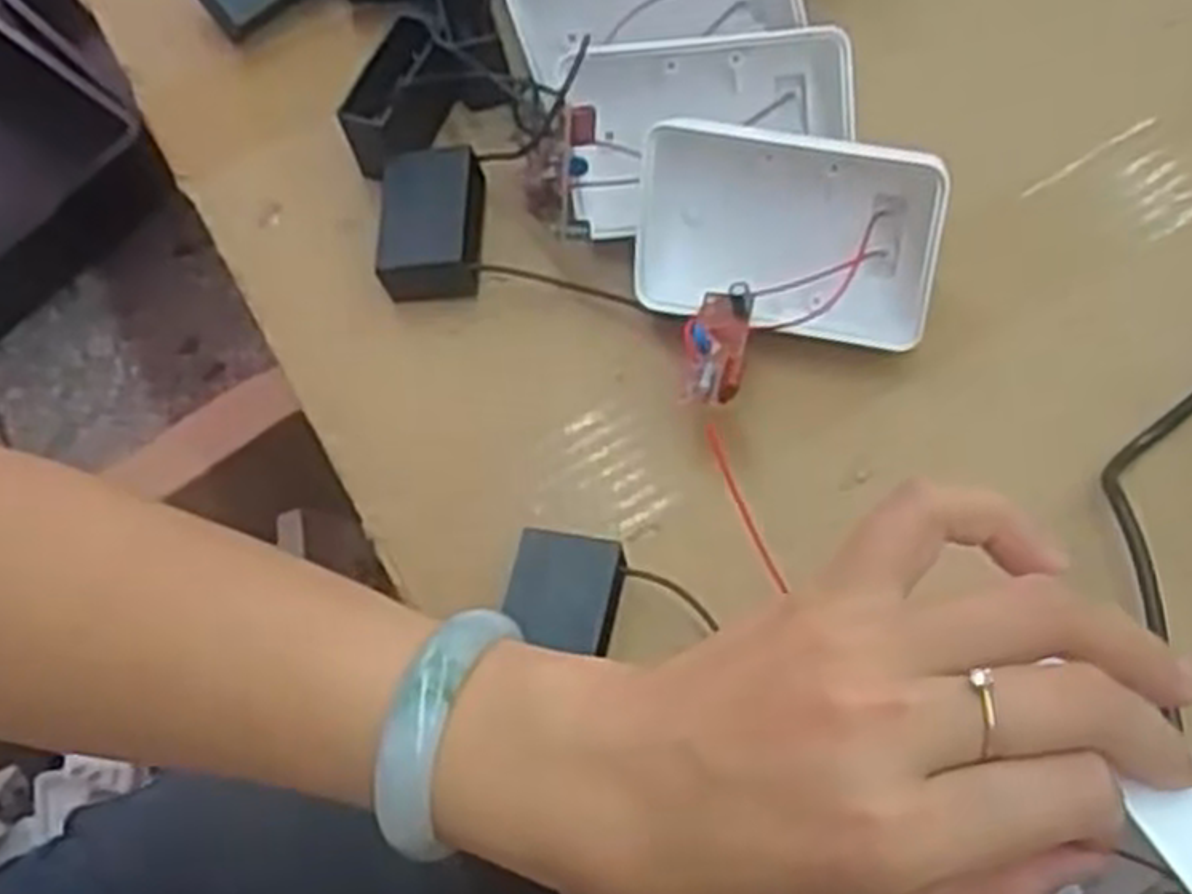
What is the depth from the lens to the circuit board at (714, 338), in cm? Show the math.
Edge pixels: (735, 284), (714, 405)
Actual span across the line of sight ≈ 3.7 cm
Span in the image = √((735 − 714)² + (405 − 284)²) = 123 px
Focal length ≈ 1250 px
Distance from the camera = focal length × actual span ÷ span in the image = 1250 × 3.7 ÷ 123 = 37.6 cm
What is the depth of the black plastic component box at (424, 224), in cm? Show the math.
Edge pixels: (436, 147), (425, 301)
Actual span across the line of sight ≈ 5.0 cm
Span in the image = √((436 − 425)² + (301 − 147)²) = 154 px
Distance from the camera = focal length × actual span ÷ span in the image = 1250 × 5.0 ÷ 154 = 40.6 cm
